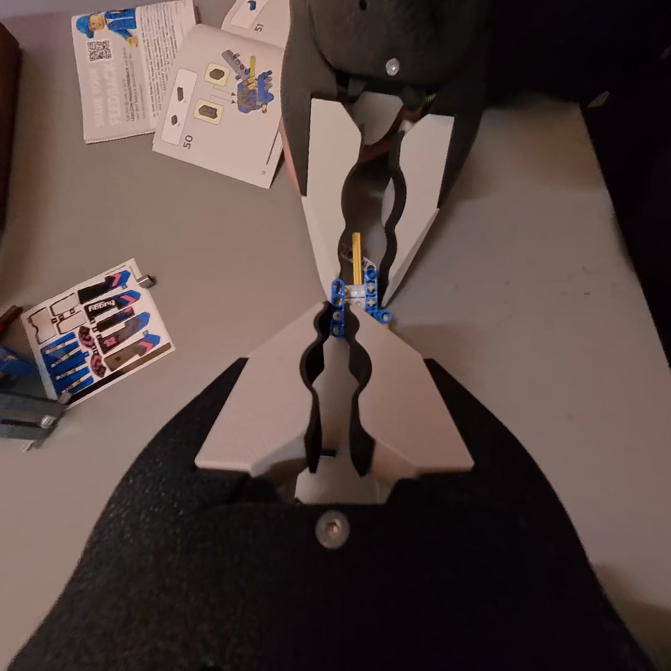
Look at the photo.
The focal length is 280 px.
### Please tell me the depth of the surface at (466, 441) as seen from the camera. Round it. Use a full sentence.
From where the picture was taken, the surface at (466, 441) is about 7 centimetres away.

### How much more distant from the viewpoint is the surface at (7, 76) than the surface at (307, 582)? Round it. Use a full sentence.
Taking the surface at (307, 582) as the reference, the surface at (7, 76) is farther away by 19 centimetres.

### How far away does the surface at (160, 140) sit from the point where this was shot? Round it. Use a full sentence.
The surface at (160, 140) lies at roughly 23 centimetres from the camera.

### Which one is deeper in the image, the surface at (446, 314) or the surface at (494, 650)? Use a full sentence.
From the camera's viewpoint, the farther of the surface at (494, 650) and the surface at (446, 314) is the surface at (446, 314).

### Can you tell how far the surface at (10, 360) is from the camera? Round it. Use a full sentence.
The distance from the camera to the surface at (10, 360) comes out to 17 centimetres.

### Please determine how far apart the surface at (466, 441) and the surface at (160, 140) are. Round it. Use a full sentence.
Taking depth into account, the surface at (466, 441) and the surface at (160, 140) are 30 centimetres apart.

